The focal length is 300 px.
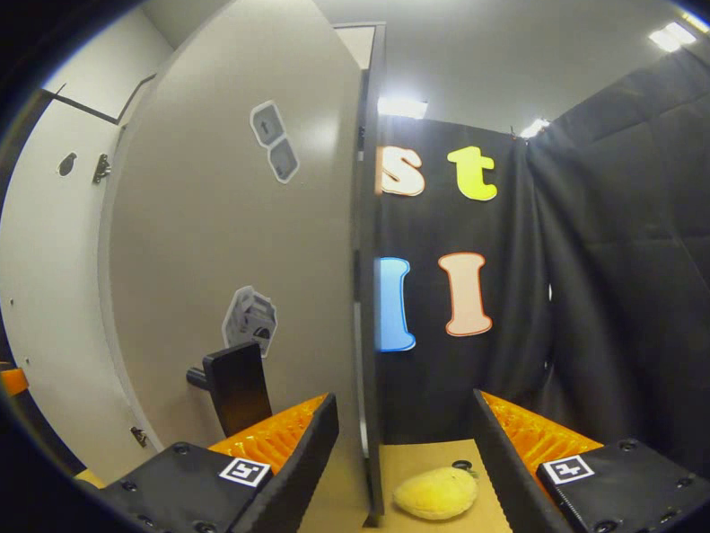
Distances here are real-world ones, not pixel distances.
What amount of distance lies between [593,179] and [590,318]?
49.7 cm

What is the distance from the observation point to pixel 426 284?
0.899 meters

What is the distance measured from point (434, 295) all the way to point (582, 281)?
1.634 feet

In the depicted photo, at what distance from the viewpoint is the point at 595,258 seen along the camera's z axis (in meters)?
0.622

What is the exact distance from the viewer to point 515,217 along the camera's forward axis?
0.967 meters

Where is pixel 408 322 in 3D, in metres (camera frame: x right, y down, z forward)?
(0.167, 0.200, 0.872)

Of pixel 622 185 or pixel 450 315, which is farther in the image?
pixel 450 315

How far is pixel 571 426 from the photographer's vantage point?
0.609m

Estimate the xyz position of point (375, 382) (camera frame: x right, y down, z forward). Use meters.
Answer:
(0.020, 0.154, 0.310)

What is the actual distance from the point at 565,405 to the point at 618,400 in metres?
0.264

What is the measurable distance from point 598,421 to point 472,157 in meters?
1.186

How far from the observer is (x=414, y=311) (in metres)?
0.881

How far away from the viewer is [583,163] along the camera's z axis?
64.5 cm

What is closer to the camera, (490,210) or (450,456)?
(450,456)

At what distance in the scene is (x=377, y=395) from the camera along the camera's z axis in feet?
1.047

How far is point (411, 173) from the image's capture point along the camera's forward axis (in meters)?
0.944

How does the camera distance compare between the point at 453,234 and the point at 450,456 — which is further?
the point at 453,234
